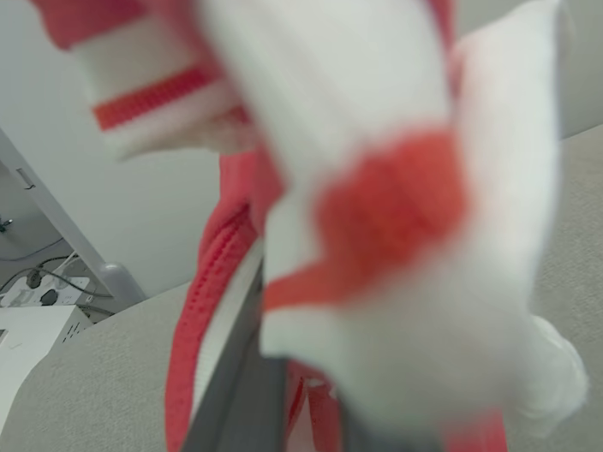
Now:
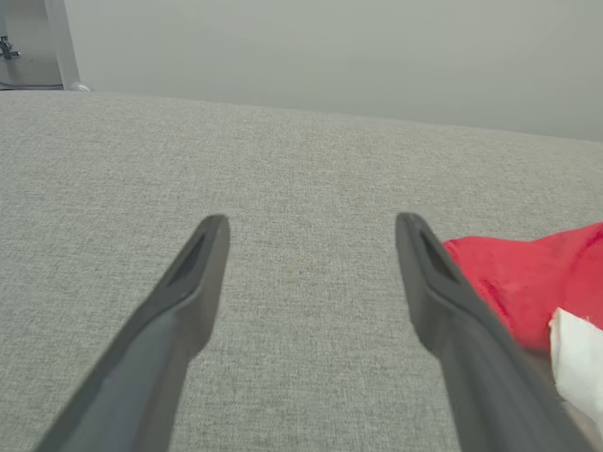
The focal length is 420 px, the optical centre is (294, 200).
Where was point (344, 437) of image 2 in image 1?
out of view
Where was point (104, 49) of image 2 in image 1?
[115, 231]
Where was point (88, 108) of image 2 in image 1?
[163, 340]
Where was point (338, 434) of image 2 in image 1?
out of view
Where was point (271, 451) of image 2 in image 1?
out of view
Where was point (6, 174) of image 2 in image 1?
out of view
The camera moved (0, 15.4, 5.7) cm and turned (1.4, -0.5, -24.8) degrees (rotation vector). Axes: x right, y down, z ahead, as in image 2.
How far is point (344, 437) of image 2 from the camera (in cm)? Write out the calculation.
Match in image 1: out of view, so can't triangulate
Depth by eye ≈ 15.6 cm
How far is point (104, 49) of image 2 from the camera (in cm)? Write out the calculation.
Match in image 1: (115, 231)
Lens distortion: small
Corrected for the turn = (115, 231) rotated by (-1.4, 0.5, 24.8) degrees = (121, 164)
Shift in y = 164 - 49 = 115 px
Pixels from centre = 164 - 200 = -36 px
Depth = (focal length · move down - pixels from centre · move ahead) / shift = (420 · 15.4 - (-36) · 5.7) / 115 = (6468 - (-205.2)) / 115 = 6673.2 / 115 = 58.0 cm
